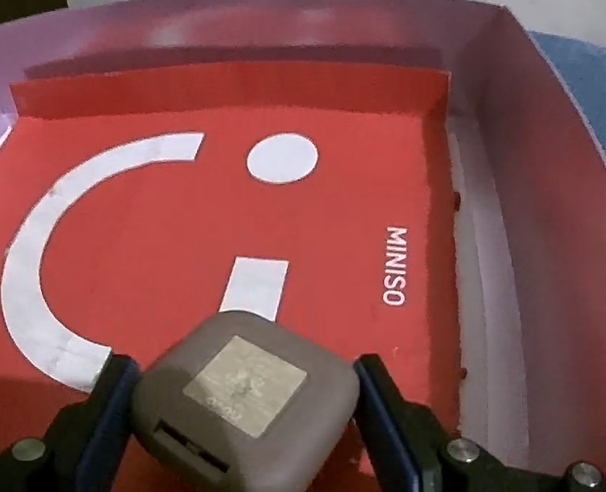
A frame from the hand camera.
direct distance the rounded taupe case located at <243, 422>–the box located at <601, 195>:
10.9cm
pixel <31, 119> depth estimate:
24.0cm
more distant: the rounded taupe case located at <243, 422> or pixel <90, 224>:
pixel <90, 224>
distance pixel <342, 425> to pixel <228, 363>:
3.2cm
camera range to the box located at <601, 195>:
10.3cm
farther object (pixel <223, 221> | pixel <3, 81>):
pixel <3, 81>
